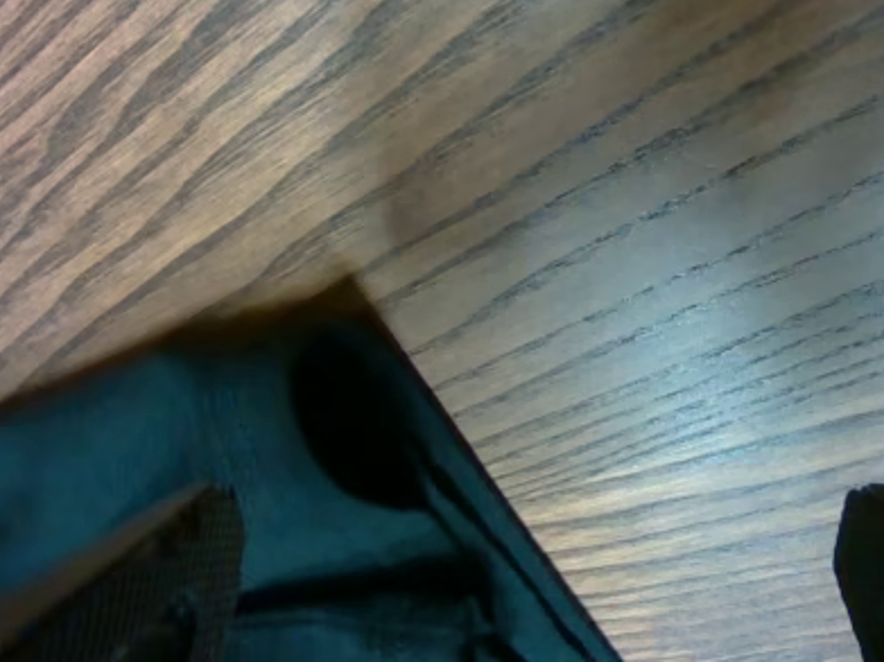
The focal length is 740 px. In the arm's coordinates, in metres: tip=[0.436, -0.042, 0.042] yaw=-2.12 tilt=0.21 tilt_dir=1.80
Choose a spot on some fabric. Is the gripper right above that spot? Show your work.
Fabric: pixel (396, 568)
Spot straight below the gripper: (577, 303)
Gap right in the picture ≈ -0.039 m
Gap up in the picture ≈ -0.073 m
Picture right, in the arm's axes = (cos(yaw), sin(yaw)) = (cos(-2.12), sin(-2.12)) = (-0.522, -0.853)
Picture up, in the arm's axes = (-sin(yaw), cos(yaw)) = (0.853, -0.522)
Move = gap right × picture right + gap up × picture up = -0.039 × (-0.522, -0.853) + (-0.073) × (0.853, -0.522) = (-0.042, 0.071) m
Target = tip + move = (0.436, -0.042) + (-0.042, 0.071) = (0.394, 0.029) m
Length of the move = √((-0.042)² + 0.071²) = 0.082 m
Lined up (within 0.02 m)? 0.082 ≥ 0.02, so no
